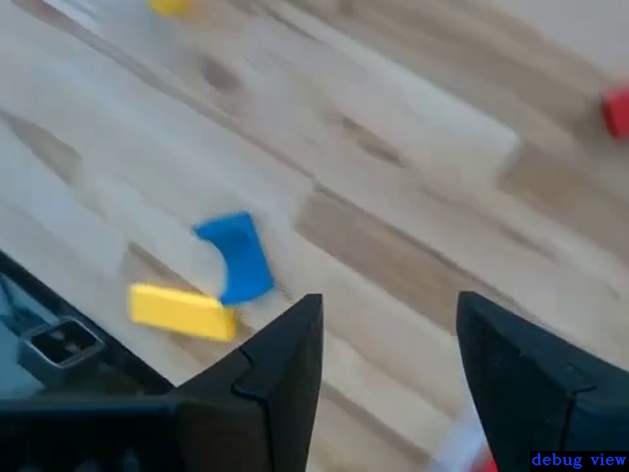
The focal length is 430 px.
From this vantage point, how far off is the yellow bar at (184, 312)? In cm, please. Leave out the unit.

34.5

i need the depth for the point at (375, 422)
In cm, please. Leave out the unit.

31.3

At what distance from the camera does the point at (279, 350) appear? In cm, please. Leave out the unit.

7.4

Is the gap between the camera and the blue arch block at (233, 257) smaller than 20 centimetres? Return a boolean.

False

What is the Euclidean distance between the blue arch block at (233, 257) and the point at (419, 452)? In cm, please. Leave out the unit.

19.8

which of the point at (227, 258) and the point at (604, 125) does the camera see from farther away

point at (227, 258)

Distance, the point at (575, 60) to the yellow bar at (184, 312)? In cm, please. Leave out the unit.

32.1

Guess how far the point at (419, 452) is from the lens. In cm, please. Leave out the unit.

30.4

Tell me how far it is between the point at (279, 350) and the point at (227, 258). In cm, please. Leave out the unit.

25.5

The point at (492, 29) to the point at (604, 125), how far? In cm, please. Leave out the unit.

8.7

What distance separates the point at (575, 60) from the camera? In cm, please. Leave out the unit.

23.1

